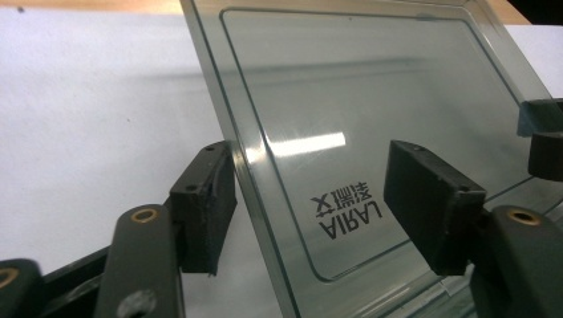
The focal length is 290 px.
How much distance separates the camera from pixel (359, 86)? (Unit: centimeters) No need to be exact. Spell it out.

eighteen centimetres

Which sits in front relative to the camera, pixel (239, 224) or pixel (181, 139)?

pixel (239, 224)

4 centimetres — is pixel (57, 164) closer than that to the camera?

no

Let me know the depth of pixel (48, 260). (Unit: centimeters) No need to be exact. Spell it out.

nine centimetres

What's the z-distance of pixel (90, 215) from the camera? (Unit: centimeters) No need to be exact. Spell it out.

ten centimetres

